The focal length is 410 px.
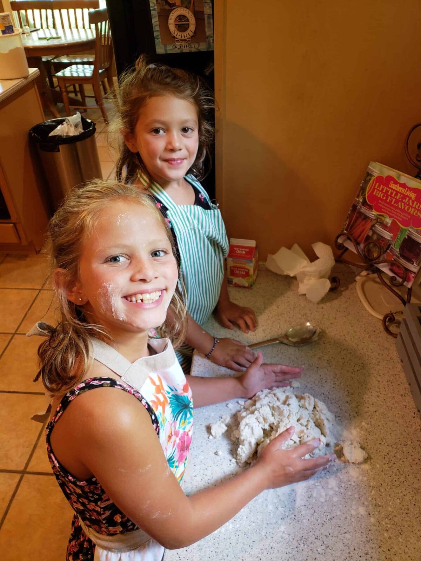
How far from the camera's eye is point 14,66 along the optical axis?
6.57 feet

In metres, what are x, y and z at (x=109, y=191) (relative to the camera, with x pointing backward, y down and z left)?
(-0.65, -0.14, 0.16)

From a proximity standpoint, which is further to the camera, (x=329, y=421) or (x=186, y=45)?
(x=186, y=45)

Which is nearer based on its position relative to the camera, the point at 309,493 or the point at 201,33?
the point at 309,493

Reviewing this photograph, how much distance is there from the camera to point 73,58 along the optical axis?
3.88 metres

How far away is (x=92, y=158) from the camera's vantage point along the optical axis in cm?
237

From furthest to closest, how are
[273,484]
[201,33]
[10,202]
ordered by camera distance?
1. [10,202]
2. [201,33]
3. [273,484]

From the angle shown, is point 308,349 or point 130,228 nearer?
point 130,228

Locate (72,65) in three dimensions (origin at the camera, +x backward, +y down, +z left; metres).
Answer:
(-3.68, -1.91, 1.23)

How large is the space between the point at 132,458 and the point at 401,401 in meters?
0.60

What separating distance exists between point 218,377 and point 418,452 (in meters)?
0.42

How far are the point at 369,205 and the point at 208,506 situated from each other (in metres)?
0.77

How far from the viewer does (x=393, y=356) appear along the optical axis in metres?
0.96

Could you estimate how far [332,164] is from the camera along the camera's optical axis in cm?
109

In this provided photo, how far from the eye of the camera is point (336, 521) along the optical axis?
685mm

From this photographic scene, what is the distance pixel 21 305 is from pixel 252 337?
4.40 ft

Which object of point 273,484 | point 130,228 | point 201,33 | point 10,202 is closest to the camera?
point 130,228

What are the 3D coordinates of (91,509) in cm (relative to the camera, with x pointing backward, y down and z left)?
(-65, 36, 19)

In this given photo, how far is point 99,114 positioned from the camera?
3.85 meters

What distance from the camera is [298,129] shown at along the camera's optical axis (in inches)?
41.4

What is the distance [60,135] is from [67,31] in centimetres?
232

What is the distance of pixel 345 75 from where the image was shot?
3.13 feet

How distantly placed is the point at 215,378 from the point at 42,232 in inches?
69.3
